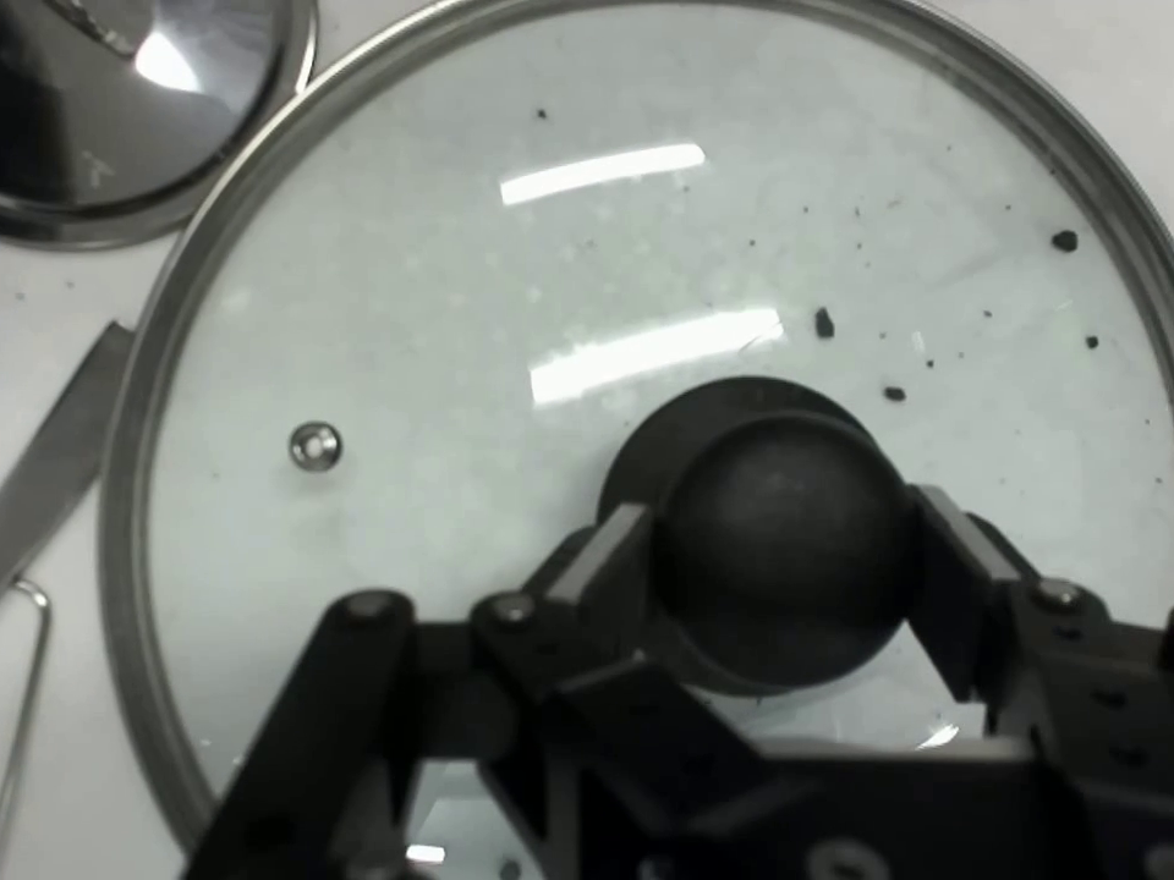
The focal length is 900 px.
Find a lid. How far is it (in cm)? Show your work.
Pixel: (592, 205)
Opposite edges: (107, 468), (1163, 230)
Apparent size = √((1163 − 107)² + (468 − 230)²) = 1082 px
Actual size ≈ 25.5 cm
Distance from the camera = focal length × actual size ÷ apparent size = 900 × 25.5 ÷ 1082 = 21.2 cm
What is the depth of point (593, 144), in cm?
21.4
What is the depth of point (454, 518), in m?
0.209
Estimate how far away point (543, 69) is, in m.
0.212
